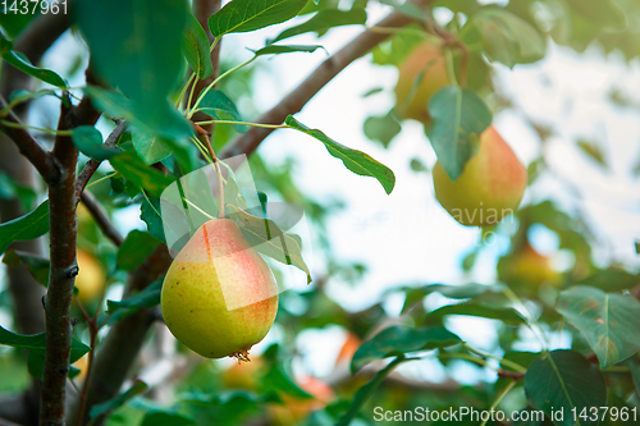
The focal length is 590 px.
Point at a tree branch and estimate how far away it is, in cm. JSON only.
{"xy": [311, 86], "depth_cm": 49.6}
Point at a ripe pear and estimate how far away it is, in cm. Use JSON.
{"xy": [219, 293], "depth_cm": 30.8}
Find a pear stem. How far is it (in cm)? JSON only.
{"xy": [216, 169], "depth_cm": 32.2}
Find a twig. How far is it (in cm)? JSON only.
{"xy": [96, 164], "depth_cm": 30.1}
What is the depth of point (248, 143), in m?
0.499
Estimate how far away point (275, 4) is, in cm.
33.6
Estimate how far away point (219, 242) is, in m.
0.324
